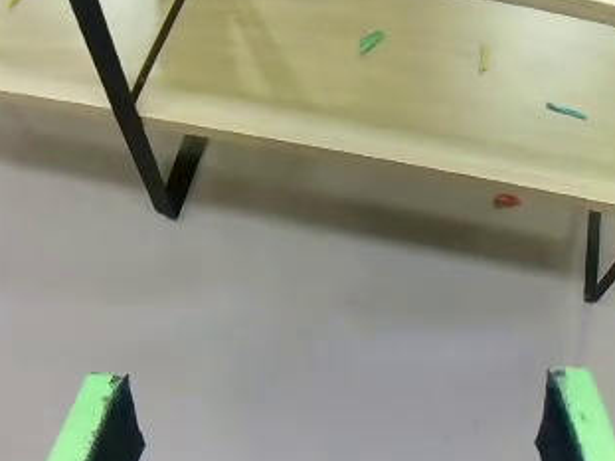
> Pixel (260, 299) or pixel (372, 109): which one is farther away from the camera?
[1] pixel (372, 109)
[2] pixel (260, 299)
2
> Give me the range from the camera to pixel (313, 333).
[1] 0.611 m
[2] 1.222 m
1
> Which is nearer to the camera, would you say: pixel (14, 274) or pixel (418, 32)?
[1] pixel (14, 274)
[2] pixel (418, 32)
2
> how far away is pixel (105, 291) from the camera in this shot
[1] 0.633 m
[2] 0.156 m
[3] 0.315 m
1
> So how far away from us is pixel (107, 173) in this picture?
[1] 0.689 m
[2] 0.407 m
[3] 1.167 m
1
